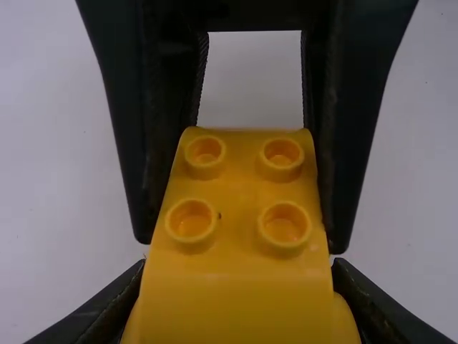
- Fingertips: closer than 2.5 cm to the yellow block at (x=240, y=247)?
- no
